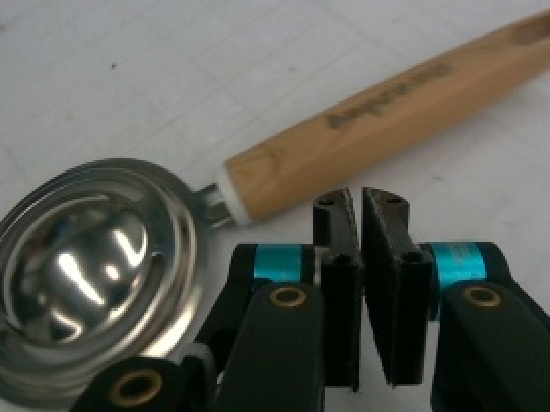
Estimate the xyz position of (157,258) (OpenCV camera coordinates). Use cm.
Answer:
(-3.3, 1.5, 12.7)

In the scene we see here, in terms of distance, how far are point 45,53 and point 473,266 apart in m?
0.182

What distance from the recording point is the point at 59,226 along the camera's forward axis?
136 mm

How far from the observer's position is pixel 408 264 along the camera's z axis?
0.072m

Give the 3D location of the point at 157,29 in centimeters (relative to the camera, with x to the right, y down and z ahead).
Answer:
(-4.7, -7.2, 18.3)

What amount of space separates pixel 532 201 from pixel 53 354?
140 mm

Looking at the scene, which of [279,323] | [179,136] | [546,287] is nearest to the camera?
[279,323]

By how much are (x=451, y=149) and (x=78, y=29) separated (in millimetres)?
157

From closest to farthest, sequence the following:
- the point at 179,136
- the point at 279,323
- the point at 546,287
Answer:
the point at 279,323, the point at 546,287, the point at 179,136

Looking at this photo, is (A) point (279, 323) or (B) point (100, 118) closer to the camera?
(A) point (279, 323)

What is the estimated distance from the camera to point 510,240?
0.120 m

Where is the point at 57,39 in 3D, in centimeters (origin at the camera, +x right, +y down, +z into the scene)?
(-8.8, -6.8, 18.8)

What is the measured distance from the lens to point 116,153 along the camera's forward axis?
15.5 cm

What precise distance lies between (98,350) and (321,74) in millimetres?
114

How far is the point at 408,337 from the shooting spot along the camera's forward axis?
0.075 m

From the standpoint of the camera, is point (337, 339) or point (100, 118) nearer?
point (337, 339)

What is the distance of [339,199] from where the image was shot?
0.320ft

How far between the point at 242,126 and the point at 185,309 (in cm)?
6.5

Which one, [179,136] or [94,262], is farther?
[179,136]

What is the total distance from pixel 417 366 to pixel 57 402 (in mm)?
91

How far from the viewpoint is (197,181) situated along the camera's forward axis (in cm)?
14.4

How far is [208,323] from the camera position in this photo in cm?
7.3

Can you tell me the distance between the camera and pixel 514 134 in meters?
0.137
